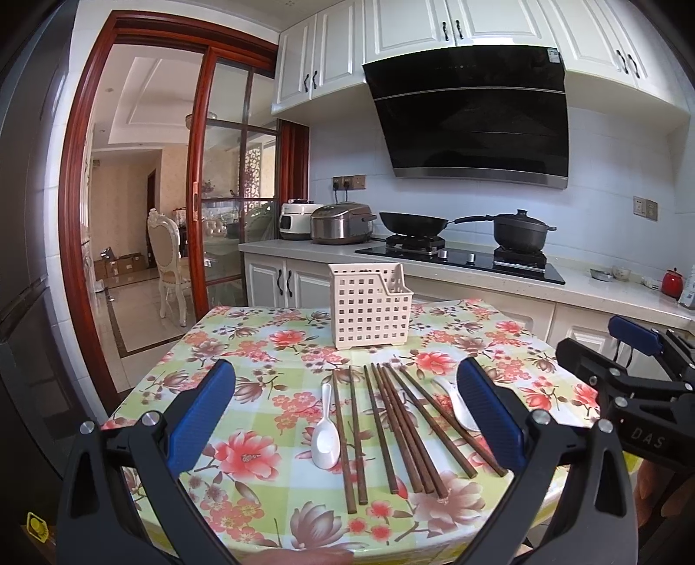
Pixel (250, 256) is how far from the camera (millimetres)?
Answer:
1420 millimetres
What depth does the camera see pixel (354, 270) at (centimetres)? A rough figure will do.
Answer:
53 centimetres
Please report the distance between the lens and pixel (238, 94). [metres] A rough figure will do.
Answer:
1.32 metres
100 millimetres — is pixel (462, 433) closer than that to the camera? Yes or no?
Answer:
No
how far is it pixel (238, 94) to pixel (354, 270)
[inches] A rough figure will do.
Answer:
64 inches
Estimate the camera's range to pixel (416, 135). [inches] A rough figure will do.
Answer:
43 inches
